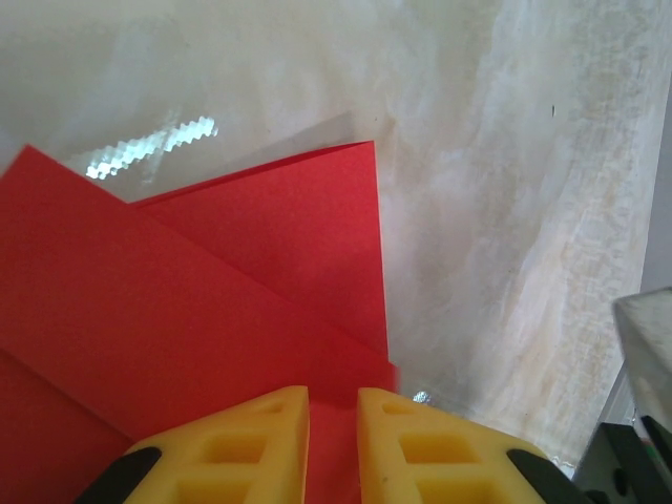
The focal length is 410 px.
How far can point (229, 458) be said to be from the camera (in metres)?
0.071

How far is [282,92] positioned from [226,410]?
0.197 feet

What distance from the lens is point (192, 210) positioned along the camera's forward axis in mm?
66

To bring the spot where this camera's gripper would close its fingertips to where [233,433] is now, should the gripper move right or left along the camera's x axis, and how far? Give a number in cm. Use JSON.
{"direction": "left", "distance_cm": 1.7}

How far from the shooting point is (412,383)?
0.432ft

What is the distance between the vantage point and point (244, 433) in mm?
70

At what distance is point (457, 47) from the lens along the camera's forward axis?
0.375 ft

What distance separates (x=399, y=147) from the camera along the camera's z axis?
0.104m

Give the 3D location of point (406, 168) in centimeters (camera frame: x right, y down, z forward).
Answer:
(2.0, -2.3, 10.8)

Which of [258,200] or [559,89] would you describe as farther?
[559,89]

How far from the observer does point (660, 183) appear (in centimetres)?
45.0

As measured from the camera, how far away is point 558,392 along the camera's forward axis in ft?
0.884

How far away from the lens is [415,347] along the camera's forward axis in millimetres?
128

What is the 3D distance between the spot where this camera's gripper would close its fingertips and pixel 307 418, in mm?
7

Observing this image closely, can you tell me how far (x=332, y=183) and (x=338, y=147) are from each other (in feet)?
0.033

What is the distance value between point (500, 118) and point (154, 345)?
13.0cm

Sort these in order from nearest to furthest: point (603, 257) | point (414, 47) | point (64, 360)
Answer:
point (64, 360)
point (414, 47)
point (603, 257)

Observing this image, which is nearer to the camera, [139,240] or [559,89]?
[139,240]

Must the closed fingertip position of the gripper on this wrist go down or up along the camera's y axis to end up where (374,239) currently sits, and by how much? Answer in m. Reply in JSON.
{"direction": "up", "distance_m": 0.038}

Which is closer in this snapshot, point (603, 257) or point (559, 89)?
point (559, 89)

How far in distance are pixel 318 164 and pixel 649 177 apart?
0.400 meters

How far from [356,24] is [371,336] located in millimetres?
71

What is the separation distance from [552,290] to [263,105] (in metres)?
0.200

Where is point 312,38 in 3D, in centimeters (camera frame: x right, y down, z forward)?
(-0.3, -4.2, 7.9)

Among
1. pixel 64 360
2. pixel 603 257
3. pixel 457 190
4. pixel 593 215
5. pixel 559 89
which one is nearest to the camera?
pixel 64 360

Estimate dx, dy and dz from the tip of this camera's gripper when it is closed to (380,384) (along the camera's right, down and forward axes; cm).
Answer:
(1.3, 0.0, 1.6)

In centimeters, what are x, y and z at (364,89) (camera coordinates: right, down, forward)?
(0.8, -3.7, 9.2)
